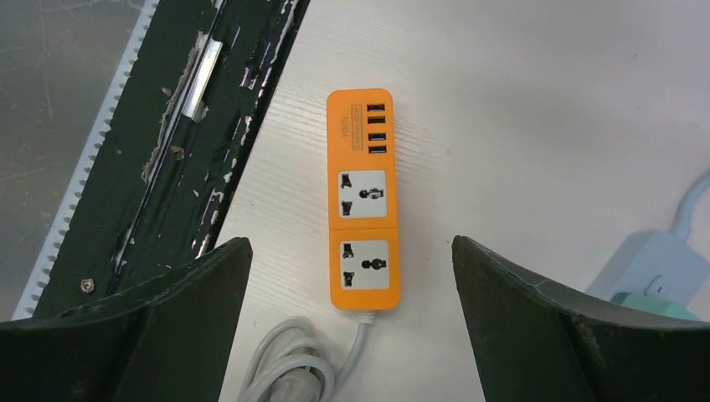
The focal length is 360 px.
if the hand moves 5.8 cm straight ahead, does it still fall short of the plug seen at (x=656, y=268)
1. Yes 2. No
2.
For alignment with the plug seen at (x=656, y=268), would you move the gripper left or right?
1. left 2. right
2.
